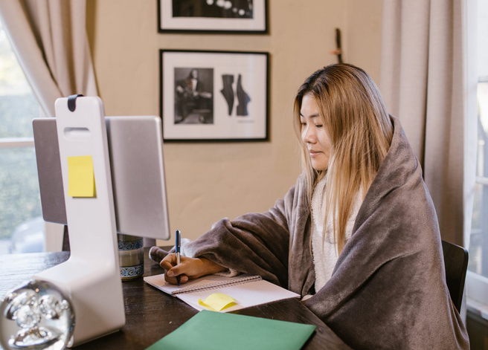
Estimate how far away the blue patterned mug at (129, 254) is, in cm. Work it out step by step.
Opposite edges: (129, 235), (131, 279)
Physical span ≈ 13.1 cm
Apparent span = √((131 − 129)² + (279 − 235)²) = 44 px
Focal length ≈ 470 px
Distance from the camera = focal length × physical span / apparent span = 470 × 13.1 / 44 = 139.9 cm
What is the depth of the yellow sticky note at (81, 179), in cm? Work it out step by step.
Opposite edges: (81, 155), (81, 197)
Physical span ≈ 9.8 cm
Apparent span = 197 − 155 = 42 px
Distance from the camera = focal length × physical span / apparent span = 470 × 9.8 / 42 = 109.7 cm
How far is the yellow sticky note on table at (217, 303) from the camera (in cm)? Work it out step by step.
Opposite edges: (198, 300), (236, 303)
Physical span ≈ 9.6 cm
Apparent span = √((236 − 198)² + (303 − 300)²) = 38 px
Distance from the camera = focal length × physical span / apparent span = 470 × 9.6 / 38 = 118.7 cm
